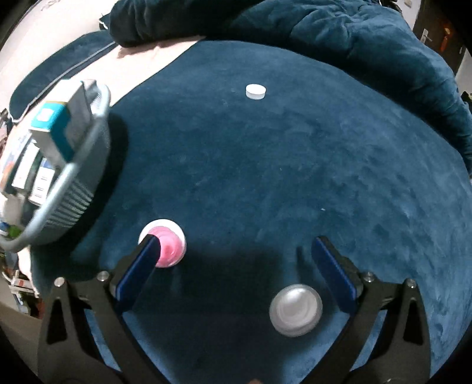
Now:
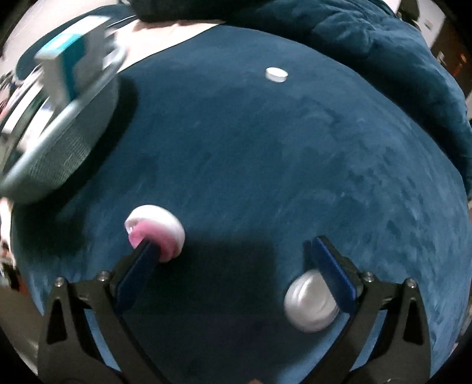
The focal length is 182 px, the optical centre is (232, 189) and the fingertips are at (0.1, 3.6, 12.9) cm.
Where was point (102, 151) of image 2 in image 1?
[105, 192]
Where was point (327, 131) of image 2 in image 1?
[308, 144]
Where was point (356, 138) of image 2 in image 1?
[339, 145]
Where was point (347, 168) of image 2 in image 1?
[329, 179]
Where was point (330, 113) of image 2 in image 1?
[311, 124]
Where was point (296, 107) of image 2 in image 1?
[277, 123]
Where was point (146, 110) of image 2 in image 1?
[137, 149]
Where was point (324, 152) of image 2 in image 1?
[305, 166]
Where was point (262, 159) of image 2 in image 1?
[247, 181]
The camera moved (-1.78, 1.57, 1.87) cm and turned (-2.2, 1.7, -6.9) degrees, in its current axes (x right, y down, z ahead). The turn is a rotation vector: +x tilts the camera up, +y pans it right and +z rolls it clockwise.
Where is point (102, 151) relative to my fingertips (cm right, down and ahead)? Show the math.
Match in image 1: (105, 192)
Lens distortion: too large to triangulate
Depth by eye ~ 14.1 cm
Right of the camera ~ -12.7 cm
Down from the camera ~ -3.7 cm
From the fingertips = (right, down, depth) - fingertips = (-12.7, -3.7, 14.1) - (0.1, 3.6, 12.9) = (-12.8, -7.3, 1.2) cm
Is that point where the fingertips would close? no
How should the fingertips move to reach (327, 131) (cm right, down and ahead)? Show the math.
Match in image 1: (308, 144)
Lens distortion: too large to triangulate
Depth by eye ~ 18.1 cm
Right of the camera ~ 10.9 cm
Down from the camera ~ -6.6 cm
From the fingertips = (right, down, depth) - fingertips = (10.9, -6.6, 18.1) - (0.1, 3.6, 12.9) = (10.8, -10.2, 5.2) cm
Is that point where the fingertips would close? no
